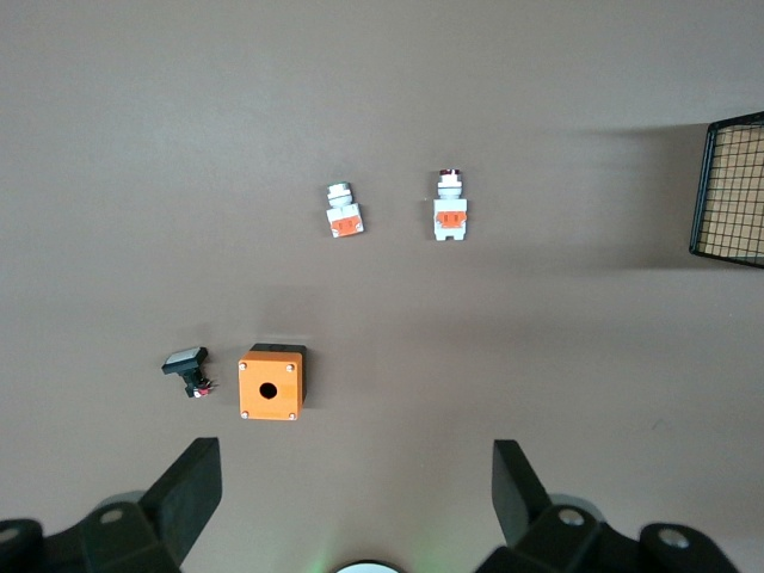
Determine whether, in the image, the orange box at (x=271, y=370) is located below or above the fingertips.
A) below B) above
B) above
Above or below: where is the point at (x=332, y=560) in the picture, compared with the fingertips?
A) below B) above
A) below
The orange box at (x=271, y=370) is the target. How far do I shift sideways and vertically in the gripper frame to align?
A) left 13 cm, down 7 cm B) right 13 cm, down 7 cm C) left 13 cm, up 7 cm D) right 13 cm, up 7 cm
A) left 13 cm, down 7 cm
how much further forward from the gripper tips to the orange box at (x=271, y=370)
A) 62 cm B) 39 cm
B) 39 cm
